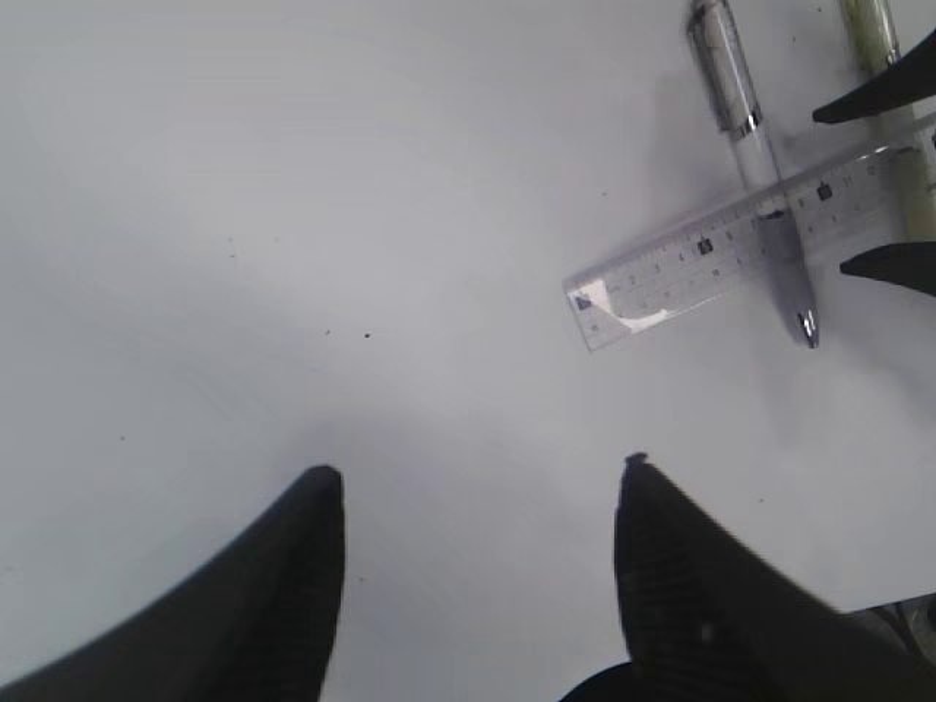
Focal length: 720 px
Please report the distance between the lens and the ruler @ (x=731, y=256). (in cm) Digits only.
25.7
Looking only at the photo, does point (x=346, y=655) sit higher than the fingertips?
no
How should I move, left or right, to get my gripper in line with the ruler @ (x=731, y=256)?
right
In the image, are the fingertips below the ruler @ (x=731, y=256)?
yes
